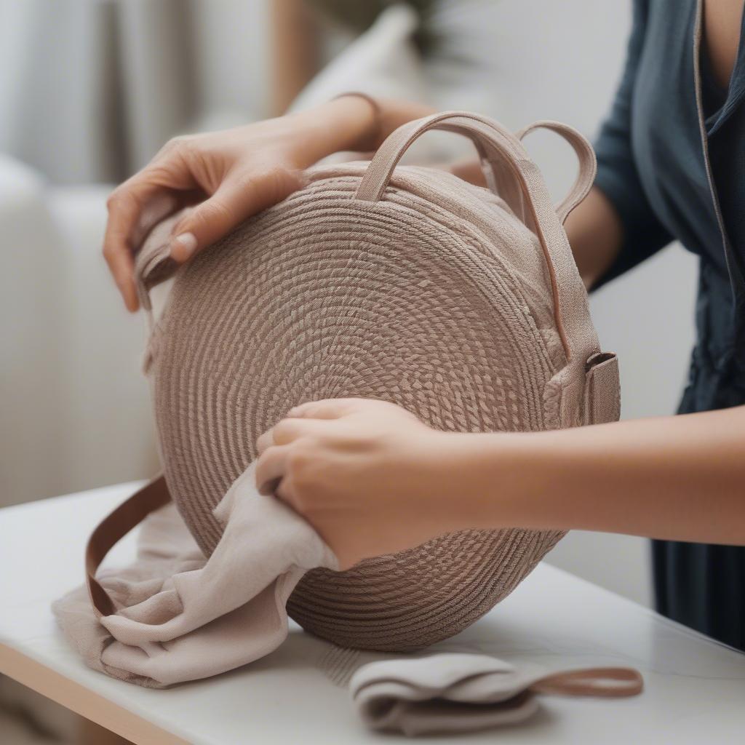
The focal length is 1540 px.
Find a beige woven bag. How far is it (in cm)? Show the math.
Pixel: (378, 335)
Edge pixels: (110, 611), (557, 123)
Size in pixels = √((557 - 110)² + (611 - 123)²) = 662 px
Actual size ≈ 38.4 cm
Distance = focal length · actual size / size in pixels = 1540 · 38.4 / 662 = 89.3 cm
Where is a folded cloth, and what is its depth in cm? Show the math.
Pixel: (197, 594)
Edge pixels: (84, 656), (313, 531)
Size in pixels = √((313 - 84)² + (656 - 531)²) = 261 px
Actual size ≈ 15.2 cm
Distance = focal length · actual size / size in pixels = 1540 · 15.2 / 261 = 89.7 cm
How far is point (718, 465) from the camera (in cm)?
78.7
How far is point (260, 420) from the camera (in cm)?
91.8
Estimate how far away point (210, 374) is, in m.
0.94
